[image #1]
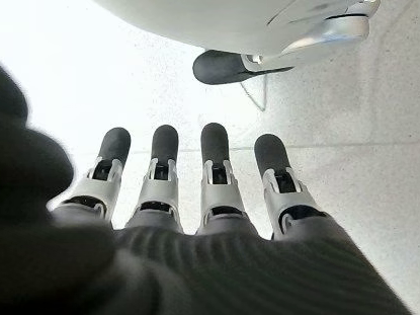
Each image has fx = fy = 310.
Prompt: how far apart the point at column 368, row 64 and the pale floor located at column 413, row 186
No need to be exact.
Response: The Euclidean distance from the point at column 368, row 64 to the pale floor located at column 413, row 186 measures 22 centimetres.

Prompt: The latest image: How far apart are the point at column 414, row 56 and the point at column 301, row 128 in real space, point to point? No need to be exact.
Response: The point at column 414, row 56 and the point at column 301, row 128 are 20 centimetres apart.

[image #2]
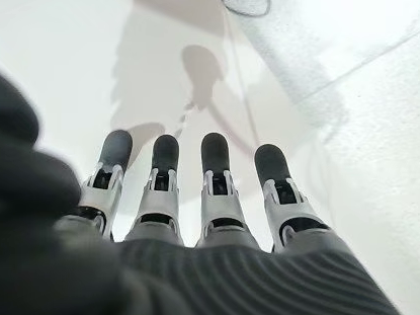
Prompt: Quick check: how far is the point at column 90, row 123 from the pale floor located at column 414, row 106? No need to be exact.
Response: The estimated distance from the pale floor located at column 414, row 106 to the point at column 90, row 123 is 59 centimetres.

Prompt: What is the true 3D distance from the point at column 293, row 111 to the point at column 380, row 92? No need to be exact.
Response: The distance of the point at column 293, row 111 from the point at column 380, row 92 is about 16 centimetres.

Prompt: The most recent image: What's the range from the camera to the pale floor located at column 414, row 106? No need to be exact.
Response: The image puts the pale floor located at column 414, row 106 at a depth of 58 centimetres.

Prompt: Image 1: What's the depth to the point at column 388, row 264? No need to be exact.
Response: The camera sees the point at column 388, row 264 at a depth of 63 centimetres.

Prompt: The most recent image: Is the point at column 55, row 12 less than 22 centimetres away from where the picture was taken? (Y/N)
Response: Y

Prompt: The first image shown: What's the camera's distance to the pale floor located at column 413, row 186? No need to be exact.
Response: Judging by eye, the pale floor located at column 413, row 186 is 60 centimetres from the camera.

